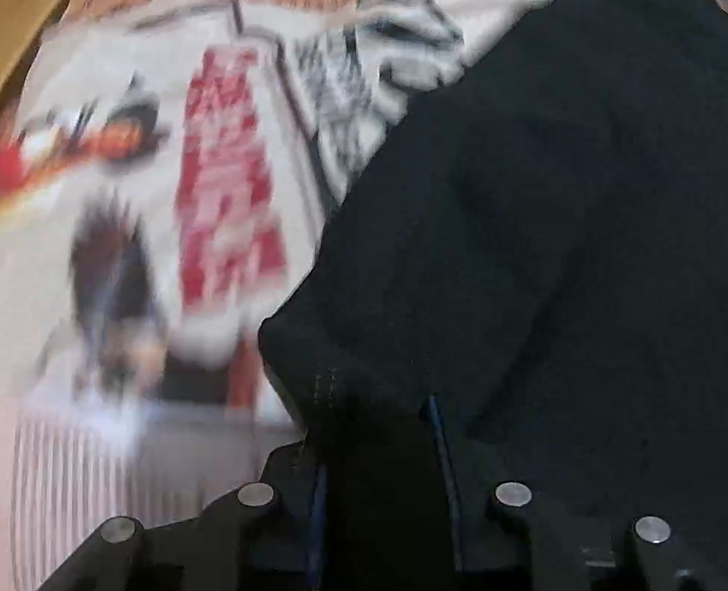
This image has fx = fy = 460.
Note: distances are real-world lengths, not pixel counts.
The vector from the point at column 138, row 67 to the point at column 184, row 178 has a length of 132 millimetres.
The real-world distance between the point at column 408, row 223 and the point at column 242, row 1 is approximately 246 millimetres.
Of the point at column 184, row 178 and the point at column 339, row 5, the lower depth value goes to the point at column 184, row 178.
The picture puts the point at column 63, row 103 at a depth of 204 millimetres.
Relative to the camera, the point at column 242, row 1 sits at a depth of 271 millimetres.
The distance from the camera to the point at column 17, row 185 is 159 millimetres.
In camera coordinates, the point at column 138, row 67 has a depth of 231 millimetres.
